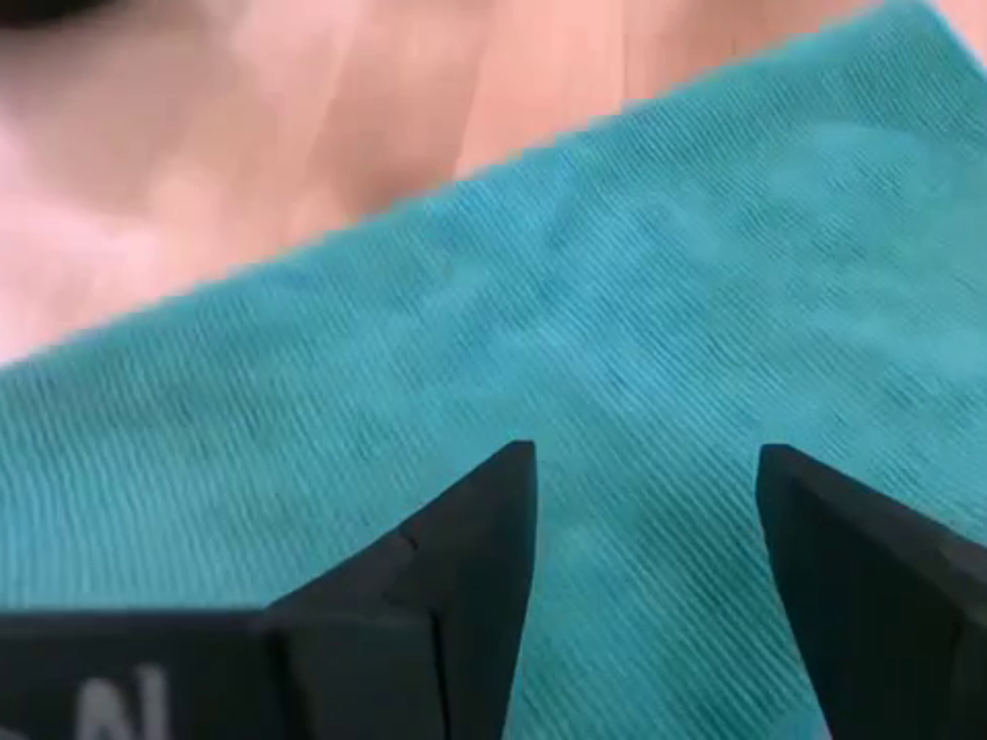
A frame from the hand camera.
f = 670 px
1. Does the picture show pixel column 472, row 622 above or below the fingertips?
Pixel column 472, row 622 appears below the fingertips in the picture.
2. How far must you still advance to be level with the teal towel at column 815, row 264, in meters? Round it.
Looks like 0.06 meters.
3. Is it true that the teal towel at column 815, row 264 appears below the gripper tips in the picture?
No.
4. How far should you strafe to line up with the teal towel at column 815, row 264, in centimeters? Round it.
About 4 centimeters to the right.
